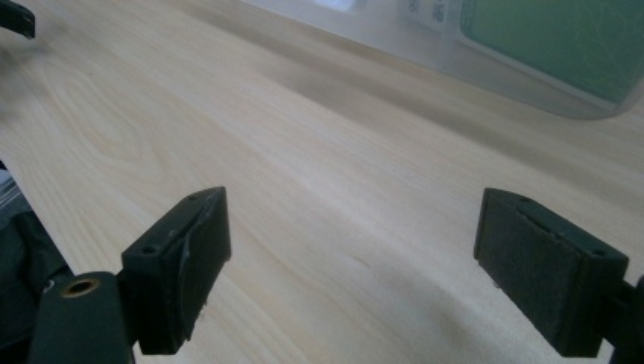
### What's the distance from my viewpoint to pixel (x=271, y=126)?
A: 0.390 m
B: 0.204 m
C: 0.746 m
B

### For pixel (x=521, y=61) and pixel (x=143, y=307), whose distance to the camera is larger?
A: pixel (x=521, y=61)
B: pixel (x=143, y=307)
A

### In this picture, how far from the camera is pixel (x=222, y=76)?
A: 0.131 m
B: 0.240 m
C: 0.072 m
B

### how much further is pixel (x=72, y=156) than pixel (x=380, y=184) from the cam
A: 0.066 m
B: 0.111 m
A

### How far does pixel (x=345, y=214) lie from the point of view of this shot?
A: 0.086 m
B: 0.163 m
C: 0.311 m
B

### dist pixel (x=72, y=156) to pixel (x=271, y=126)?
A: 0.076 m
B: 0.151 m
B

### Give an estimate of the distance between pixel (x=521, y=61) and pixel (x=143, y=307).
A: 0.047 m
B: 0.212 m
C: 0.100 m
B

